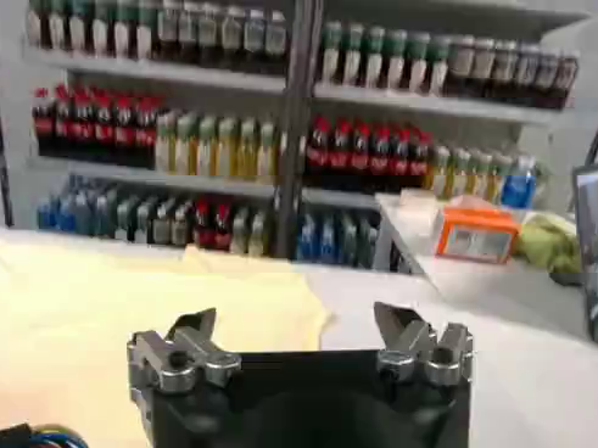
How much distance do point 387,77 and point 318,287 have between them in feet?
3.243

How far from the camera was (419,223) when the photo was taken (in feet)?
3.438

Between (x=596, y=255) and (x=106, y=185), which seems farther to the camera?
(x=106, y=185)

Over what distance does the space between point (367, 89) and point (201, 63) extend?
1.865 ft

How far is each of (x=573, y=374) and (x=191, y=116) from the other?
133.6 centimetres

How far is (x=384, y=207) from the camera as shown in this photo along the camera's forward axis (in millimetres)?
1144

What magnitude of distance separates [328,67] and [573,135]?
92.4cm

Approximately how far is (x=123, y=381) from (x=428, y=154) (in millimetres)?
1301

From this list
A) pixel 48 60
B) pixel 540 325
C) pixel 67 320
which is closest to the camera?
pixel 67 320

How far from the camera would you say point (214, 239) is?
1.499 metres

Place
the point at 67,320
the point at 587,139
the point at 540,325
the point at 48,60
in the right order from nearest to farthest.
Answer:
1. the point at 67,320
2. the point at 540,325
3. the point at 48,60
4. the point at 587,139

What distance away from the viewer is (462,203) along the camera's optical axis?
0.896 m

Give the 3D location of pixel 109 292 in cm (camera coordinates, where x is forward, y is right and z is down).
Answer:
(55.7, -26.8, 9.7)

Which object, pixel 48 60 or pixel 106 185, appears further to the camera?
pixel 106 185

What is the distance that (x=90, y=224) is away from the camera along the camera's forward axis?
1486 mm

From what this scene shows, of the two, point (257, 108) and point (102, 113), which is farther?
point (257, 108)

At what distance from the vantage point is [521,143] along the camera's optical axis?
1731 millimetres

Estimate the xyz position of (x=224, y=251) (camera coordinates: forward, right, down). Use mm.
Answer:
(1513, -281, 104)

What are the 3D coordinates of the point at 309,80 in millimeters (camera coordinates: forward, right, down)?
(1247, 32, -438)

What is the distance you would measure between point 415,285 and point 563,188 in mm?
1079

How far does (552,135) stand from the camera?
1.528 metres

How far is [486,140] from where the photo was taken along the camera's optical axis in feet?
5.667

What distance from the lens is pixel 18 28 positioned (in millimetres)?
1494
